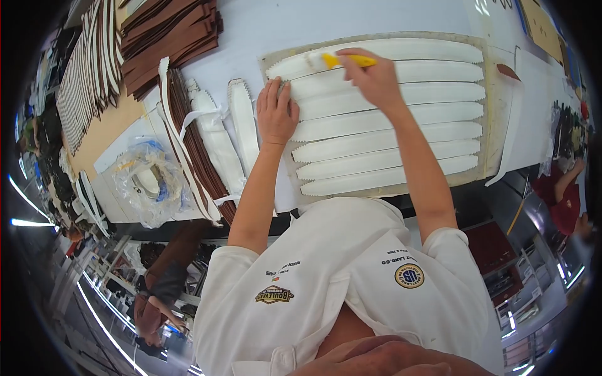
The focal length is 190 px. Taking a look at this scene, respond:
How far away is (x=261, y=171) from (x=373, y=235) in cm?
26.5

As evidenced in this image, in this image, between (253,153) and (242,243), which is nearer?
(242,243)

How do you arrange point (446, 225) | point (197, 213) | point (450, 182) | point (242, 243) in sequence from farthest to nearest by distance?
point (197, 213) → point (450, 182) → point (242, 243) → point (446, 225)

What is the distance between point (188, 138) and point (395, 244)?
0.523 m

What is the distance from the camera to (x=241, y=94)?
402mm

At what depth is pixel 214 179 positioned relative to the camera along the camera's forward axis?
19.95 inches

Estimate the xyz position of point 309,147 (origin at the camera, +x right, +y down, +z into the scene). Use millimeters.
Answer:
(9, -87, 486)

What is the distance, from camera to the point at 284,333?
0.163m

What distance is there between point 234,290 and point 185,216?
57.9 centimetres

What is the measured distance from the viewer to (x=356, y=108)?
1.365 feet

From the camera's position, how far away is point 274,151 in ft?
1.427

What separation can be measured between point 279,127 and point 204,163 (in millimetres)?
240

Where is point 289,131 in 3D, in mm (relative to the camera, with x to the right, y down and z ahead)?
(-37, -117, 432)

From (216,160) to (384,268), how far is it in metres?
0.474

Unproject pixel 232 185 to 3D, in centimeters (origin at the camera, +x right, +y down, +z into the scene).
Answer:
(-21.4, 1.0, 53.8)

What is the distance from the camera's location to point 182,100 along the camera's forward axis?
1.253ft

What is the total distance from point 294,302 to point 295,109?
375 millimetres

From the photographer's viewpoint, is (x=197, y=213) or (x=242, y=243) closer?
(x=242, y=243)

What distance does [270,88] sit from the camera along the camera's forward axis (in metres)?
0.382

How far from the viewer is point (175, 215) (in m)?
0.652

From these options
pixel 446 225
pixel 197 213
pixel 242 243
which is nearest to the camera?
pixel 446 225

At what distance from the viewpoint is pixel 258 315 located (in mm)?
184
